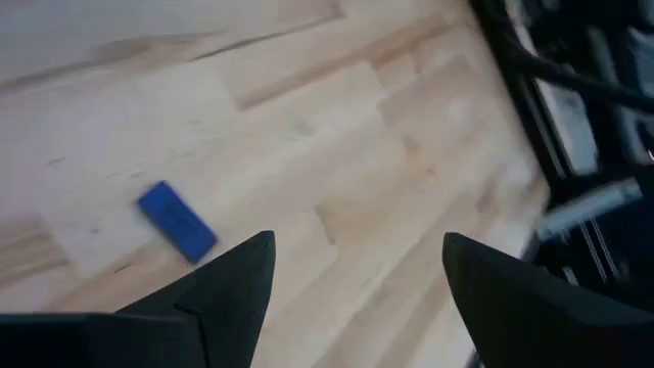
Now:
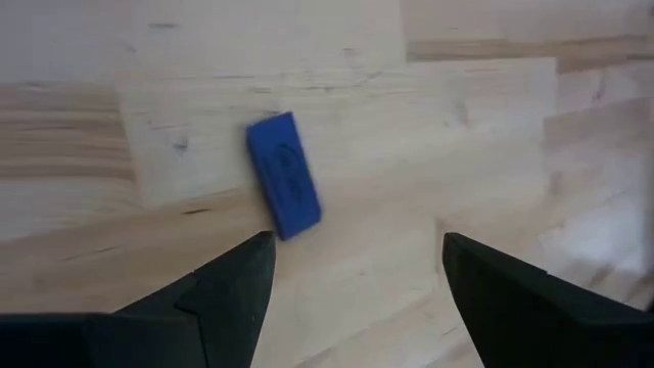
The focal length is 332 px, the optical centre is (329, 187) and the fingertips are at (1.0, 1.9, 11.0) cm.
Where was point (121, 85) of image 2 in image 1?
[37, 209]
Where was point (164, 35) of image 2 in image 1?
[55, 167]
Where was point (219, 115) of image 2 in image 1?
[114, 200]
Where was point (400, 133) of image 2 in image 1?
[256, 160]
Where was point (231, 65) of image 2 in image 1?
[110, 167]
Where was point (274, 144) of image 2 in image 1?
[161, 204]
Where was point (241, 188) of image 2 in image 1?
[150, 240]
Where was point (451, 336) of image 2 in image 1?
[369, 285]
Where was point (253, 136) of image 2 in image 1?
[144, 205]
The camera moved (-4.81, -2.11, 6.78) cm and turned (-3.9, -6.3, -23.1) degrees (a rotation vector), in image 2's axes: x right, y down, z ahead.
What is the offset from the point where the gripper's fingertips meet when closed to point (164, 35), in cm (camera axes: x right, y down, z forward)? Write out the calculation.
Same point in image 1: (55, 167)
Lens distortion: small, but there's too little parallax to triangulate reliably
Depth ≈ 10.9 cm
Right of the camera = (x - centre x) · depth / focal length = (164 - 329) · 10.9 / 332 = -5.4 cm
Down from the camera = (y - centre y) · depth / focal length = (35 - 187) · 10.9 / 332 = -5.0 cm
From the fingertips = (right, down, depth) - fingertips = (-5.4, -5.0, 10.9) - (1.0, 1.9, 11.0) = (-6.4, -6.9, -0.1) cm
Between the fingers? no
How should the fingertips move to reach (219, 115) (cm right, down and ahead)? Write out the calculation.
Same point in image 1: (114, 200)
Lens distortion: small
Without the rotation = (114, 200) rotated by (3.9, 6.3, 23.1) degrees = (176, 104)
Parallax in x = 176 - 219 = -43 px
Pixels from centre = 176 - 329 = -153 px
Depth = (focal length · move right - pixels from centre · move ahead) / parallax = (332 · (-4.81) - (-153) · 6.78) / (-43) = (-1596.92 - (-1037.34)) / (-43) = -559.58 / (-43) = 13.0 cm
Right of the camera = (x - centre x) · depth / focal length = (219 - 329) · 13.0 / 332 = -4.3 cm
Down from the camera = (y - centre y) · depth / focal length = (115 - 187) · 13.0 / 332 = -2.8 cm
From the fingertips = (right, down, depth) - fingertips = (-4.3, -2.8, 13.0) - (1.0, 1.9, 11.0) = (-5.3, -4.7, 2.0) cm
Between the fingers? no
